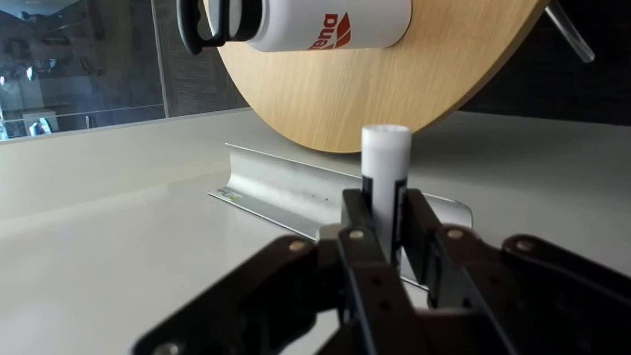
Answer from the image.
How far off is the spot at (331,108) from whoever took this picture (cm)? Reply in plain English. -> Along the camera's viewing axis, the spot at (331,108) is 64.7 centimeters out.
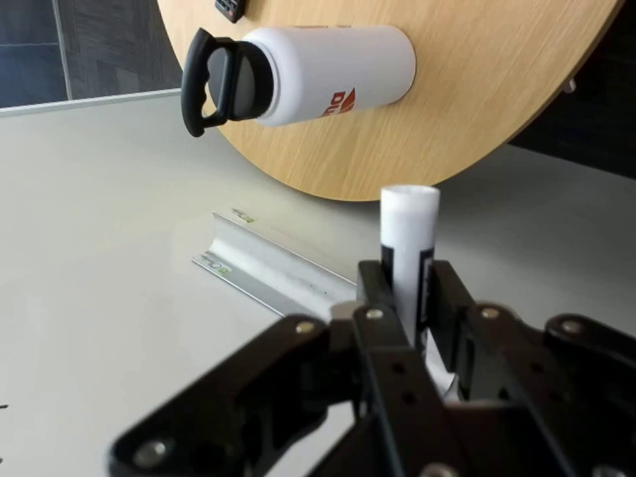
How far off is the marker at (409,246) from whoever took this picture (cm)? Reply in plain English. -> Along the camera's viewing axis, the marker at (409,246) is 15.8 centimeters out.
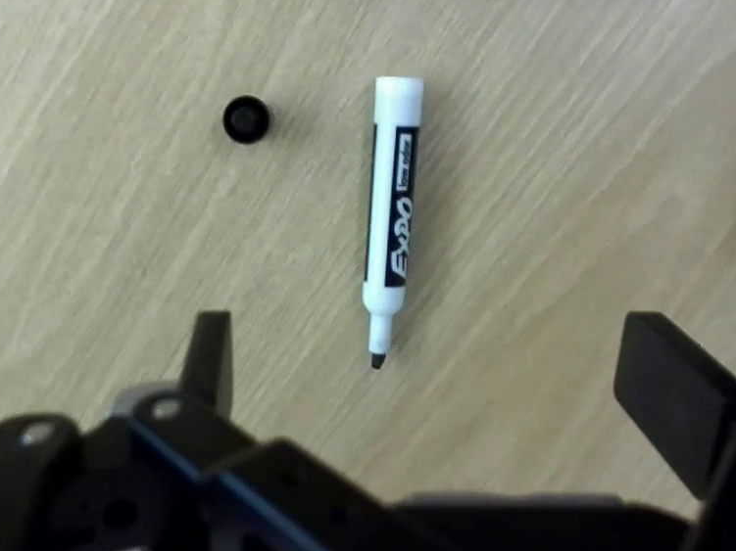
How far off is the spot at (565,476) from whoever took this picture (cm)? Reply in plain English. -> Along the camera's viewing axis, the spot at (565,476) is 33.2 centimeters out.
